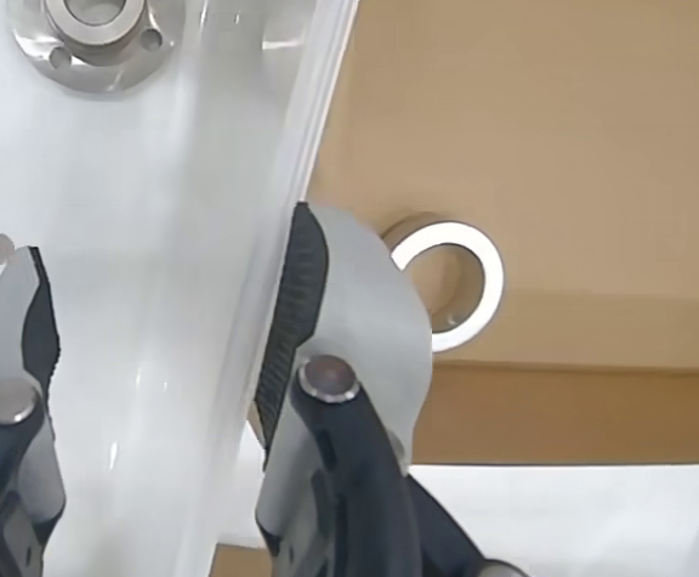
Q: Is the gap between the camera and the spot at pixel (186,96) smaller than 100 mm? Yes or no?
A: No.
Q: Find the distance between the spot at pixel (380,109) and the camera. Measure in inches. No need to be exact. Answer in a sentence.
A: The distance between the lens and the spot at pixel (380,109) is 9 in.
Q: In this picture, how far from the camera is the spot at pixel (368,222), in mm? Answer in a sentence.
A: Measured from the camera, the spot at pixel (368,222) is 236 mm away.
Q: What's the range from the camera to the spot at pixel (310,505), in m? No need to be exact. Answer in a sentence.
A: The estimated depth of the spot at pixel (310,505) from the camera is 0.08 m.
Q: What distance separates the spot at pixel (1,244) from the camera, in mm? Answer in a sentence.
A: Along the camera's viewing axis, the spot at pixel (1,244) is 188 mm out.
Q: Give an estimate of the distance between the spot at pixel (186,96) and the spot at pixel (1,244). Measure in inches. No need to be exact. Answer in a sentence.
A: The spot at pixel (186,96) and the spot at pixel (1,244) are 3 in apart.
